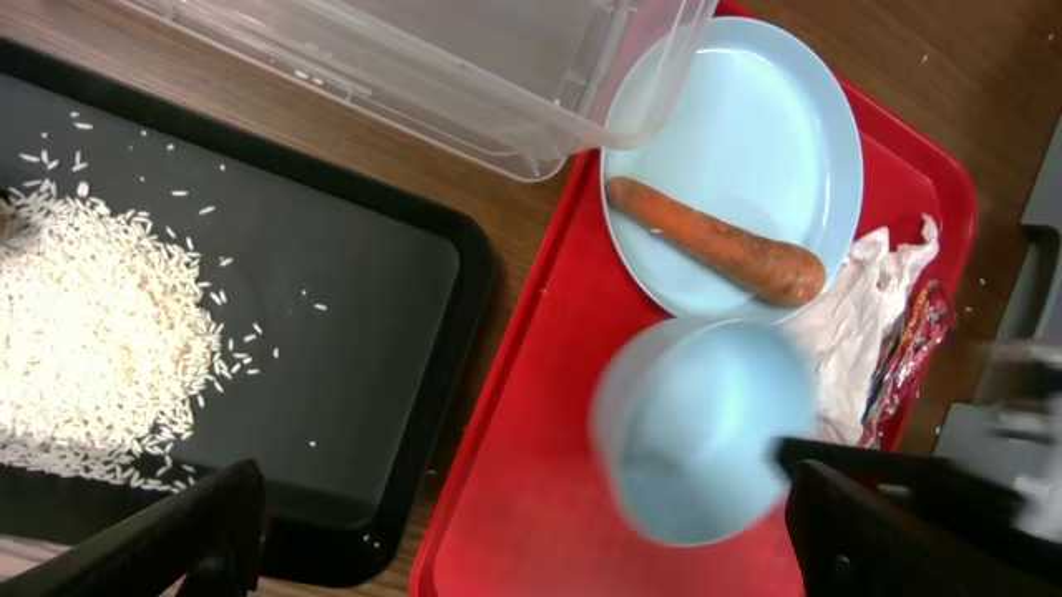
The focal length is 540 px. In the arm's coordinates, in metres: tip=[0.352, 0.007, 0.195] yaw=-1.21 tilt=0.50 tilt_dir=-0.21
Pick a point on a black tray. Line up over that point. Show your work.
Black tray: pixel (329, 234)
Spot straight below the gripper: (423, 346)
Offset right in the picture ≈ -0.049 m
Offset up in the picture ≈ 0.058 m
Picture right, in the arm's axes = (cos(yaw), sin(yaw)) = (cos(-1.21), sin(-1.21)) = (0.353, -0.936)
Picture up, in the arm's axes = (-sin(yaw), cos(yaw)) = (0.936, 0.353)
Move = offset right * picture right + offset up * picture up = -0.049 * (0.353, -0.936) + 0.058 * (0.936, 0.353) = (0.037, 0.066) m
Goal = tip + move = (0.352, 0.007) + (0.037, 0.066) = (0.389, 0.073) m
Length of the move = sqrt(0.037^2 + 0.066^2) = 0.076 m
Lined up to begin with (within 0.02 m)? 0.076 >= 0.02, so no
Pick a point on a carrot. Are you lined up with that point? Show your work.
Carrot: pixel (769, 266)
Spot straight below the gripper: (423, 346)
Offset right in the picture ≈ 0.193 m
Offset up in the picture ≈ 0.046 m
Picture right, in the arm's axes = (cos(yaw), sin(yaw)) = (cos(-1.21), sin(-1.21)) = (0.353, -0.936)
Picture up, in the arm's axes = (-sin(yaw), cos(yaw)) = (0.936, 0.353)
Move = offset right * picture right + offset up * picture up = 0.193 * (0.353, -0.936) + 0.046 * (0.936, 0.353) = (0.111, -0.164) m
Goal = tip + move = (0.352, 0.007) + (0.111, -0.164) = (0.463, -0.157) m
Length of the move = sqrt(0.111^2 + (-0.164)^2) = 0.198 m
Lined up (within 0.02 m)? 0.198 >= 0.02, so no
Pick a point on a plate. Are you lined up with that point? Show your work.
Plate: pixel (754, 155)
Spot straight below the gripper: (423, 346)
Offset right in the picture ≈ 0.203 m
Offset up in the picture ≈ 0.117 m
Picture right, in the arm's axes = (cos(yaw), sin(yaw)) = (cos(-1.21), sin(-1.21)) = (0.353, -0.936)
Picture up, in the arm's axes = (-sin(yaw), cos(yaw)) = (0.936, 0.353)
Move = offset right * picture right + offset up * picture up = 0.203 * (0.353, -0.936) + 0.117 * (0.936, 0.353) = (0.181, -0.149) m
Goal = tip + move = (0.352, 0.007) + (0.181, -0.149) = (0.533, -0.142) m
Length of the move = sqrt(0.181^2 + (-0.149)^2) = 0.234 m
Lined up (within 0.02 m)? 0.234 >= 0.02, so no
